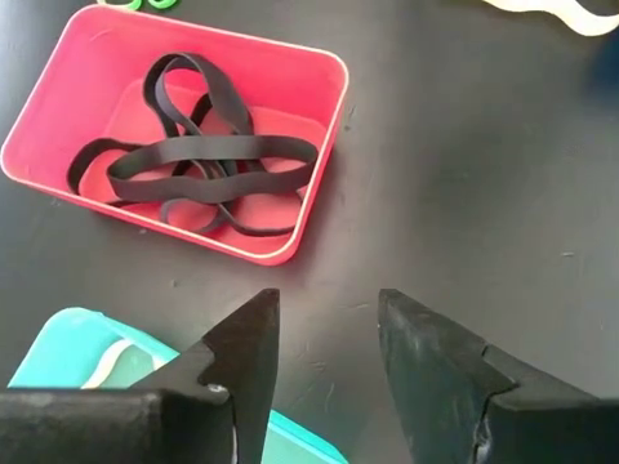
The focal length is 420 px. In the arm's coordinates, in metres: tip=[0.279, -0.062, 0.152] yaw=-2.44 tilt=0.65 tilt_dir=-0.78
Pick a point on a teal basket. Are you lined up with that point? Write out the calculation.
Teal basket: at (94, 355)
Spot straight below the gripper: (314, 341)
Error right in the picture ≈ -0.138 m
Error up in the picture ≈ -0.008 m
Picture right, in the arm's axes = (cos(yaw), sin(yaw)) = (cos(-2.44), sin(-2.44)) = (-0.764, -0.645)
Picture up, in the arm's axes = (-sin(yaw), cos(yaw)) = (0.645, -0.764)
Move = error right · picture right + error up · picture up = -0.138 · (-0.764, -0.645) + (-0.008) · (0.645, -0.764) = (0.100, 0.095) m
New position = tip + move = (0.279, -0.062) + (0.100, 0.095) = (0.379, 0.033) m
Length of the move = √(0.100² + 0.095²) = 0.138 m
Lined up (within 0.02 m)? 0.138 ≥ 0.02, so no
